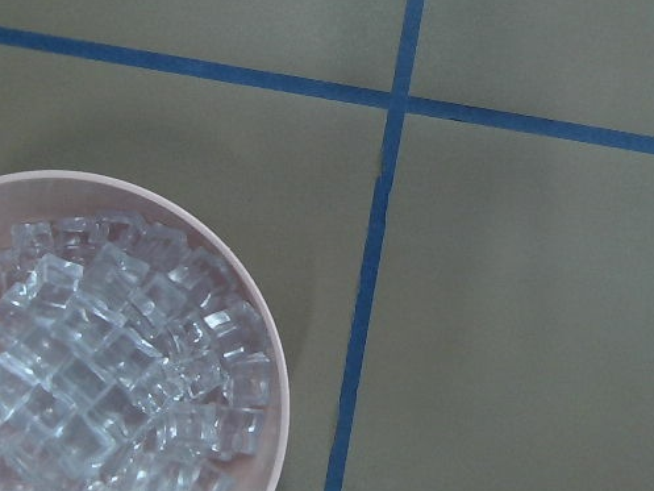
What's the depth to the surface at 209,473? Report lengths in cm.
30.7 centimeters

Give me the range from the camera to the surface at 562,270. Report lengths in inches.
13.9 inches

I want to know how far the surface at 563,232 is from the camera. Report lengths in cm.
35.4 centimeters

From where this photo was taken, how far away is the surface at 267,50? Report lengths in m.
0.359 meters

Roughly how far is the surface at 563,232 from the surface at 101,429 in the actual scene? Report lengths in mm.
272 millimeters

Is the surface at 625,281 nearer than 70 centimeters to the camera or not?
Yes

